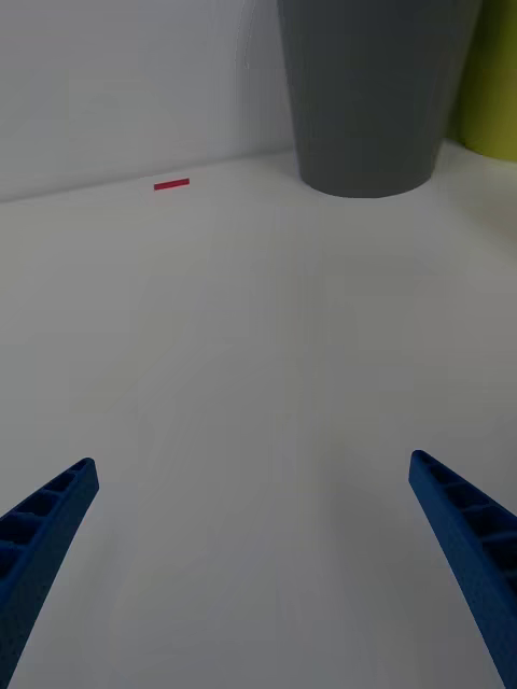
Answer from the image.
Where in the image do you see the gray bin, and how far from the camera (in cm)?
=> (x=371, y=97), 38 cm
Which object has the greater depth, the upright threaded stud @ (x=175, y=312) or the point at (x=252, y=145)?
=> no upright threaded stud in view
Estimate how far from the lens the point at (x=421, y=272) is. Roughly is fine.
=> 35 cm
